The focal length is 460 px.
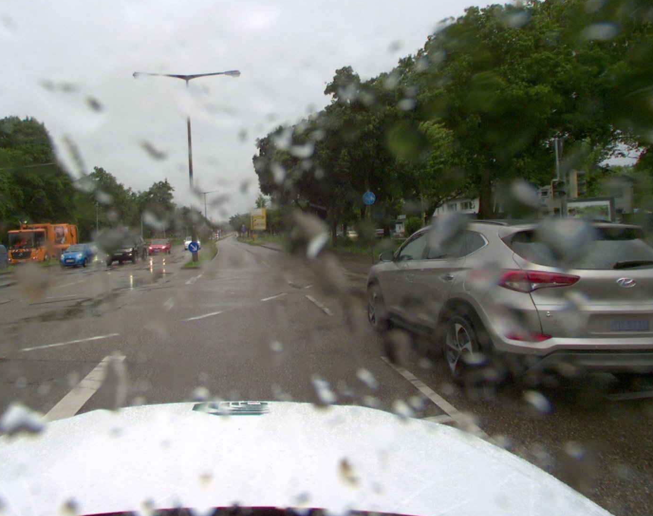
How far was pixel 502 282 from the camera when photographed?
421 cm

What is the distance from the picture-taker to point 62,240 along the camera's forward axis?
118 feet

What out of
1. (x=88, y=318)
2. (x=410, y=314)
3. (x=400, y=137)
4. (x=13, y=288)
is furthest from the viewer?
(x=13, y=288)

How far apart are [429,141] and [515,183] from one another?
8.37 metres

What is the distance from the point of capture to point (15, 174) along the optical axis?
56.4 m

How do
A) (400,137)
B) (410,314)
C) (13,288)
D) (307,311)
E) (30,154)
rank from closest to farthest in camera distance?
(410,314), (307,311), (400,137), (13,288), (30,154)

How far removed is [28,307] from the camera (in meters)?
9.43

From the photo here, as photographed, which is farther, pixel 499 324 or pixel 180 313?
pixel 180 313

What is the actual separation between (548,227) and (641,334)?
98 cm

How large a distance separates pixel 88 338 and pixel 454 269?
5.03 meters

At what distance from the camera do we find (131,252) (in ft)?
88.2

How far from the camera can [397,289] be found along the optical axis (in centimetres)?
649

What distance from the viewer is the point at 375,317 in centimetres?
750

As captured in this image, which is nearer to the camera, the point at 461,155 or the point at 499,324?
the point at 499,324

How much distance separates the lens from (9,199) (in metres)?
54.7

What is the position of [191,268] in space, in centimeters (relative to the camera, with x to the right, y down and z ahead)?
(-640, 54, 2084)

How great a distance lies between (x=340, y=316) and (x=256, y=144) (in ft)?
146

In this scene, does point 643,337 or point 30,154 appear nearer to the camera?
point 643,337

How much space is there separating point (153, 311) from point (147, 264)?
14399 mm

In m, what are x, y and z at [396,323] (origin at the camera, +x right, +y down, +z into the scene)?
(0.90, 0.89, 6.95)

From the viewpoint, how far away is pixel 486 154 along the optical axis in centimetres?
2974

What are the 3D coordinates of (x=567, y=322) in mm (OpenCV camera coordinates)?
(1744, 462, 4015)

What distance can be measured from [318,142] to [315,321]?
2695 cm
